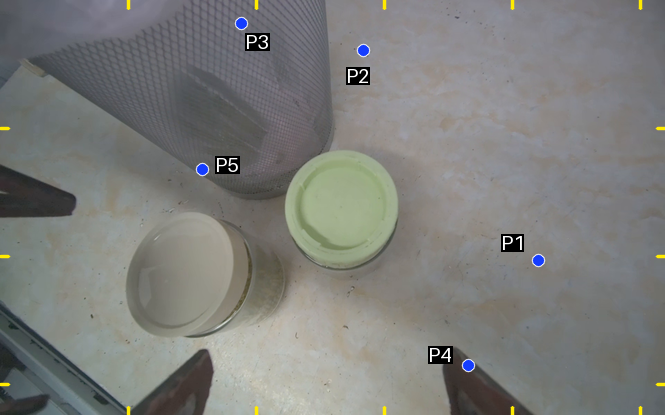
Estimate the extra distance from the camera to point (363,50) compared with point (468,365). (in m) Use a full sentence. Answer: The depth of point (363,50) minus the depth of point (468,365) comes out to 0.250 m.
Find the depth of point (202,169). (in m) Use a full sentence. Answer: The estimated depth of point (202,169) from the camera is 0.220 m.
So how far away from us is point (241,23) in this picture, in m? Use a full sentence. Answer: The depth of point (241,23) is 0.130 m.
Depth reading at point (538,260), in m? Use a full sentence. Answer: In camera coordinates, point (538,260) has a depth of 0.226 m.
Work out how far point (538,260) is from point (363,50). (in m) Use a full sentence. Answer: The 3D distance between point (538,260) and point (363,50) comes to 0.322 m.
